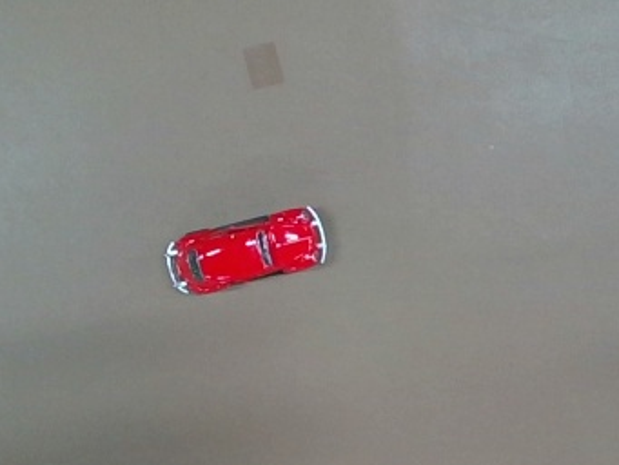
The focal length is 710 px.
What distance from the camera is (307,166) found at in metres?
0.53

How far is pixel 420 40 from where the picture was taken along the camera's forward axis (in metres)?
0.52

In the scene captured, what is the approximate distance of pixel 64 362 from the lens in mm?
552

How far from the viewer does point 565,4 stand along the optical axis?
1.682 ft

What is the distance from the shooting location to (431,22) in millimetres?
519

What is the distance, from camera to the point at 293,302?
1.773 ft

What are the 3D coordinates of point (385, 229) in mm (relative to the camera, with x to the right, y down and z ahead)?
(58, -2, 532)

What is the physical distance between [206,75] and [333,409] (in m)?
0.27

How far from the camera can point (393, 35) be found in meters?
0.52

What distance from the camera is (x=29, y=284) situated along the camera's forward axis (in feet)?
1.80

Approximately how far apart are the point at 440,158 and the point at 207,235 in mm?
181

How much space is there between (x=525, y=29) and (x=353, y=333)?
25.8cm

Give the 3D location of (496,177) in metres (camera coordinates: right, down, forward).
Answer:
(0.141, -0.041, 0.524)

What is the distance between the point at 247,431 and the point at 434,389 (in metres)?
0.15

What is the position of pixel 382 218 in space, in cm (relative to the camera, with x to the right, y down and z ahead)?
(5.5, -1.0, 53.2)

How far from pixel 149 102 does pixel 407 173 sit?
0.642ft

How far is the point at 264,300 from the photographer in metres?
0.54

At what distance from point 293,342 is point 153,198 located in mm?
150
